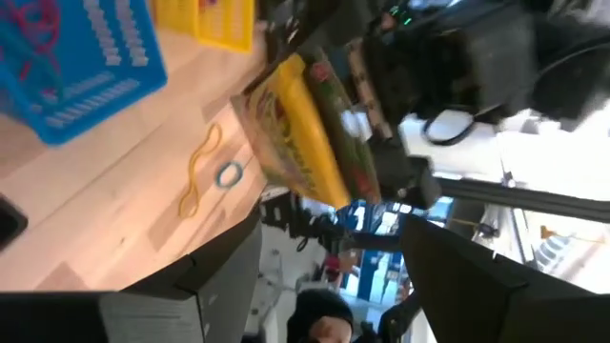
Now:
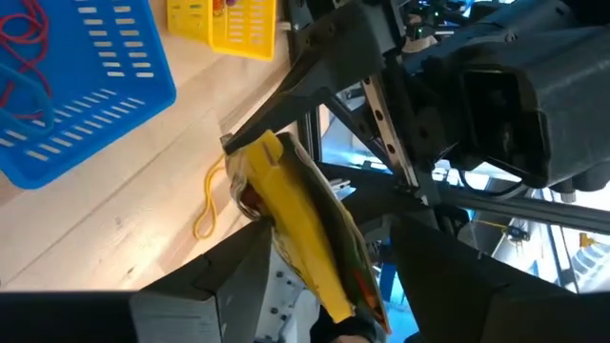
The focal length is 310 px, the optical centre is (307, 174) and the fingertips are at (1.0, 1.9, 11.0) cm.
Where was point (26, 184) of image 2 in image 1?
[50, 139]
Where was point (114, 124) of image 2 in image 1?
[117, 99]
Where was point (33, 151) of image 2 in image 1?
[52, 117]
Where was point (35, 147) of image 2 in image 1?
[53, 114]
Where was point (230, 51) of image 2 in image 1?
[212, 44]
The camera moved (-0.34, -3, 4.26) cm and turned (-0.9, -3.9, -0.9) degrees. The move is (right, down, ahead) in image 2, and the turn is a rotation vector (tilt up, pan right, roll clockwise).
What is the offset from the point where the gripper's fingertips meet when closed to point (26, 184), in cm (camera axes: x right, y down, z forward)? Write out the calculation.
In image 1: (50, 139)
Lens distortion: small
With the camera's turn undone = (50, 139) rotated by (0.9, 3.9, 0.9) degrees = (84, 132)
Shift in x = 84 - 26 = 58 px
Pixels from centre = 84 - 307 = -223 px
Depth = (focal length * move right - pixels from centre * move ahead) / shift = (310 * (-0.34) - (-223) * 4.26) / 58 = (-105.4 - (-949.98)) / 58 = 844.58 / 58 = 14.6 cm
Right of the camera ~ -13.4 cm
Down from the camera ~ 0.5 cm
From the fingertips = (right, down, depth) - fingertips = (-13.4, 0.5, 14.6) - (1.0, 1.9, 11.0) = (-14.4, -1.4, 3.6) cm
Between the fingers? no
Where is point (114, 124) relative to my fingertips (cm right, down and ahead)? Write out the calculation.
In image 1: (117, 99)
Lens distortion: small
With the camera's turn undone = (117, 99) rotated by (0.9, 3.9, 0.9) degrees = (145, 94)
Shift in x = 145 - 114 = 31 px
Pixels from centre = 145 - 307 = -162 px
Depth = (focal length * move right - pixels from centre * move ahead) / shift = (310 * (-0.34) - (-162) * 4.26) / 31 = (-105.4 - (-690.12)) / 31 = 584.72 / 31 = 18.9 cm
Right of the camera = (x - centre x) * depth / focal length = (114 - 307) * 18.9 / 310 = -11.8 cm
Down from the camera = (y - centre y) * depth / focal length = (124 - 174) * 18.9 / 310 = -3.0 cm
From the fingertips = (right, down, depth) - fingertips = (-11.8, -3.0, 18.9) - (1.0, 1.9, 11.0) = (-12.8, -4.9, 7.9) cm
Between the fingers? no
